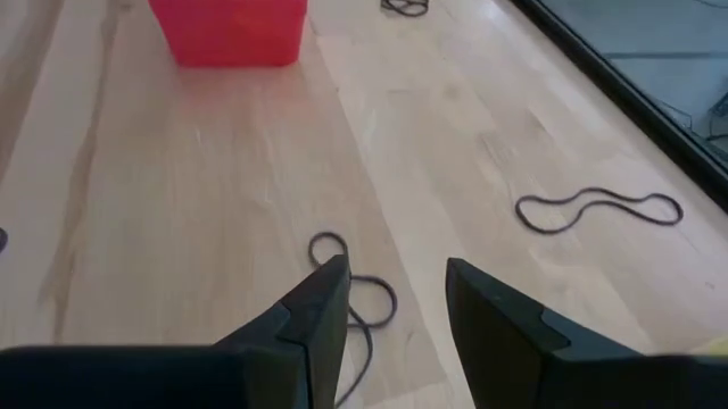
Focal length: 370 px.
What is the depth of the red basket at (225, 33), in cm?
30.1
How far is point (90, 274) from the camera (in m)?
0.20
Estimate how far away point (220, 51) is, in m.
0.32
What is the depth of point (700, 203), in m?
0.32
